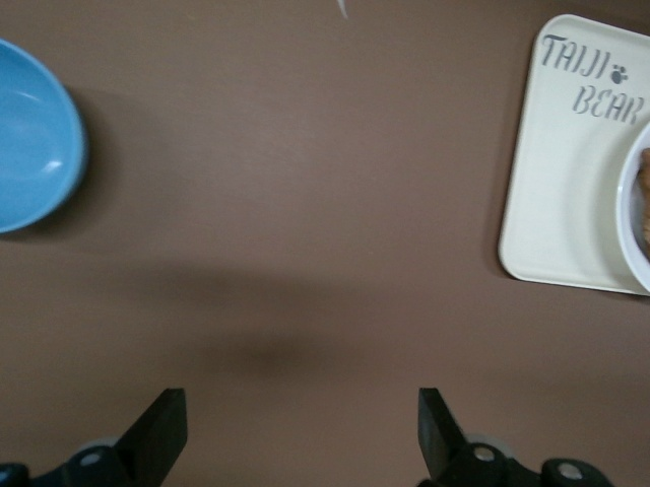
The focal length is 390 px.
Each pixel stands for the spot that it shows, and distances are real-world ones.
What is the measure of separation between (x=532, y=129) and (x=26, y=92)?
44.6 centimetres

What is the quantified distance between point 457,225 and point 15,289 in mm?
396

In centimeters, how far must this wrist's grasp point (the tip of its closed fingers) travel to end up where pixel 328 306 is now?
20.9

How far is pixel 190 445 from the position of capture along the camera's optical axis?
36.1 cm

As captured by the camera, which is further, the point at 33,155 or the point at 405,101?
the point at 405,101

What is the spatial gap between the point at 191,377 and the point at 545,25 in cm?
47.4

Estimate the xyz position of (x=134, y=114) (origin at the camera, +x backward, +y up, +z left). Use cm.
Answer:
(-32.5, 11.2, 16.1)

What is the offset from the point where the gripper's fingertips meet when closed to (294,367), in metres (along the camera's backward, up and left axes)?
(-0.208, -0.051, 0.022)

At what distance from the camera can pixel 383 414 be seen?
39.4cm

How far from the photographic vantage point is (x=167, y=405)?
13.4 cm

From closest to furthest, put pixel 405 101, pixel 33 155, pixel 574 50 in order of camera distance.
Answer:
pixel 33 155 → pixel 405 101 → pixel 574 50

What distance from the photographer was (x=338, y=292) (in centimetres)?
37.4

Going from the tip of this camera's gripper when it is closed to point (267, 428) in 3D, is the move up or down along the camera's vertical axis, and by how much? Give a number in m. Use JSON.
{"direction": "down", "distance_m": 0.110}

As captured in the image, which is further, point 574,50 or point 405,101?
point 574,50

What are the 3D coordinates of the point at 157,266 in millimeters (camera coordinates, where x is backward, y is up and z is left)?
(-341, -16, 148)

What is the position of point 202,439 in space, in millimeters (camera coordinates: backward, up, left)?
(-362, -178, 117)

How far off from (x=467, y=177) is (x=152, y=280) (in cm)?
31.0

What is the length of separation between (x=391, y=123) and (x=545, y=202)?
0.185 meters

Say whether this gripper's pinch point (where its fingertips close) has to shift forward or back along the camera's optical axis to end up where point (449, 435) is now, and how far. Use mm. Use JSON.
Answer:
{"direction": "back", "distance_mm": 49}

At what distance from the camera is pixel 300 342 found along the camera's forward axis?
0.371 metres

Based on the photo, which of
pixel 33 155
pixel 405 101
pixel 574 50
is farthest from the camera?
pixel 574 50

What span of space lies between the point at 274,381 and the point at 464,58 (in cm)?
35.8

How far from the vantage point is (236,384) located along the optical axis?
0.363 m

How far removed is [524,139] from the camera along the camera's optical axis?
39.5 cm

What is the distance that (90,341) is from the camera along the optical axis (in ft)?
1.103

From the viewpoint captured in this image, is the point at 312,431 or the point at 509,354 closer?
the point at 312,431

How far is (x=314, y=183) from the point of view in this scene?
35.9 cm
